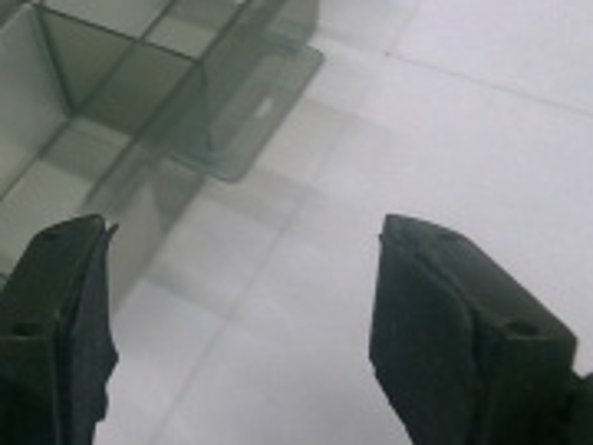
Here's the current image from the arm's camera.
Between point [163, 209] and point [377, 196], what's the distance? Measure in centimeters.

Straight line: 5.6 centimeters.

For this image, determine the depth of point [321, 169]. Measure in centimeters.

It's about 19.3 centimeters away.

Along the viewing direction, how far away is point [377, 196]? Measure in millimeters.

Around 189 millimeters.

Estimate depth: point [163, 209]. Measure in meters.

The depth is 0.169 meters.

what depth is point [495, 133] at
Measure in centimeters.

Approximately 20.1 centimeters.

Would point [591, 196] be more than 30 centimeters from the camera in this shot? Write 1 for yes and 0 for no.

0

